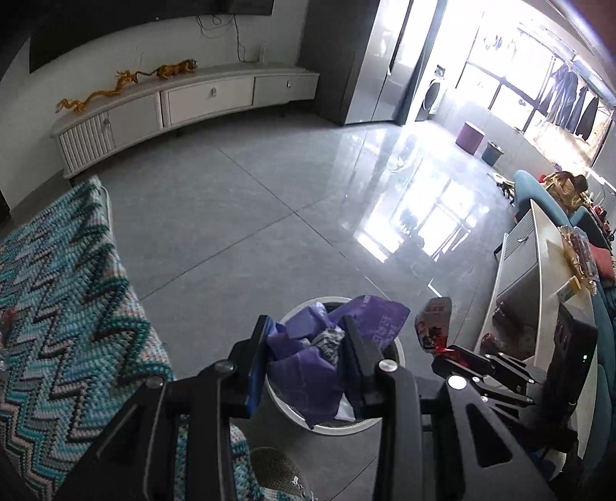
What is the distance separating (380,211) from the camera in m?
1.06

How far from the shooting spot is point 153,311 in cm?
59.6

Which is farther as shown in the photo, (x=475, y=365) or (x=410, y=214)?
(x=410, y=214)

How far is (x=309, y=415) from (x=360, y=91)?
75.39 inches

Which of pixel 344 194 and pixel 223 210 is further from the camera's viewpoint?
pixel 344 194

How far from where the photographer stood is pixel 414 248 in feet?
3.14

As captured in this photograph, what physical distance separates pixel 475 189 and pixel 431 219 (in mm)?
1014

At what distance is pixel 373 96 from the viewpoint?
5.066 ft

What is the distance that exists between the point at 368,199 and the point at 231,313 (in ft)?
2.69

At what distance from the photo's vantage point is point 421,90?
1.82m

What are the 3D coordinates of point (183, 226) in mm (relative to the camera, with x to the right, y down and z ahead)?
(-455, -123, 804)

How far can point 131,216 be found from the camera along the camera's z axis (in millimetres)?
786

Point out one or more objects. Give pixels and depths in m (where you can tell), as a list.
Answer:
- zigzag rug (69, 308)
- crumpled purple wrapper (308, 374): 0.093 m
- grey tiled floor (270, 200): 0.963 m

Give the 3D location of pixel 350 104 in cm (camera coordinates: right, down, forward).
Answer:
(34.5, -115.8, 147.4)

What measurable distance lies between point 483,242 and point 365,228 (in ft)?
2.80

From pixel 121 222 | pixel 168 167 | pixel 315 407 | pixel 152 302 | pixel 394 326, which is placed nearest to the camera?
pixel 315 407

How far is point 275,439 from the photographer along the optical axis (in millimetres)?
462

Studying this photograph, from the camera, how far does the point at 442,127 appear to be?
2757 millimetres
